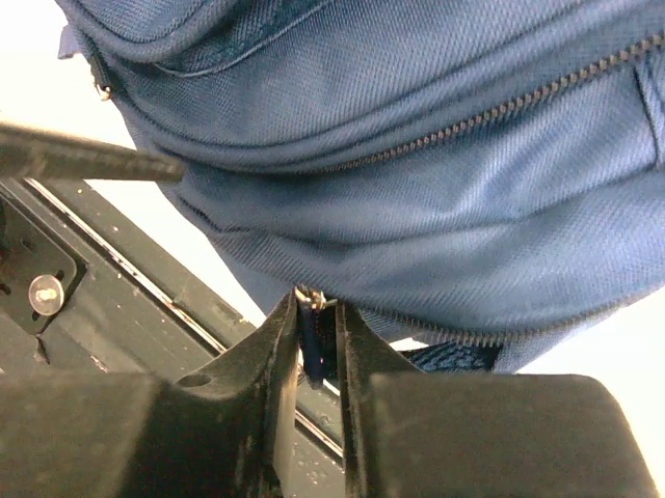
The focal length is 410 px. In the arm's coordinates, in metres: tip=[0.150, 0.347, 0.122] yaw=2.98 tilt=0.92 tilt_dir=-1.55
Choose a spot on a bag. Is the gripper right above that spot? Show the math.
Bag: at (442, 165)
Spot straight below the gripper: (318, 305)
Error right in the image ≈ 0.044 m
Error up in the image ≈ 0.041 m
Image right, in the arm's axes = (cos(yaw), sin(yaw)) = (cos(2.98), sin(2.98)) = (-0.987, 0.161)
Image up, in the arm's axes = (-sin(yaw), cos(yaw)) = (-0.161, -0.987)
Move = error right × image right + error up × image up = 0.044 × (-0.987, 0.161) + 0.041 × (-0.161, -0.987) = (-0.050, -0.033) m
New position = tip + move = (0.150, 0.347) + (-0.050, -0.033) = (0.100, 0.314) m
Length of the move = √((-0.050)² + (-0.033)²) = 0.060 m
Lined up (within 0.02 m)? 0.060 ≥ 0.02, so no
